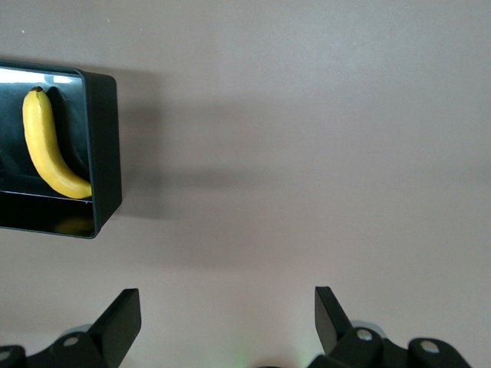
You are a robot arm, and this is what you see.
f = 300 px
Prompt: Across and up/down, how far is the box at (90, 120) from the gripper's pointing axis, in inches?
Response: left by 7.6 in / up by 4.6 in

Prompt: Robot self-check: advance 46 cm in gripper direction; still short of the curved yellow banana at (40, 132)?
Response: no

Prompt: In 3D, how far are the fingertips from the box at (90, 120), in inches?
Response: 13.1 in

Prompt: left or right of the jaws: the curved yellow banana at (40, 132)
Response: left

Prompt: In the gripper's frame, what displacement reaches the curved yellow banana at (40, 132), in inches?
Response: left by 12.1 in / up by 4.2 in / forward by 12.2 in

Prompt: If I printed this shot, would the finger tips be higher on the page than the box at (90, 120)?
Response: no

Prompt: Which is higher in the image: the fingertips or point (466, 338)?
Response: the fingertips

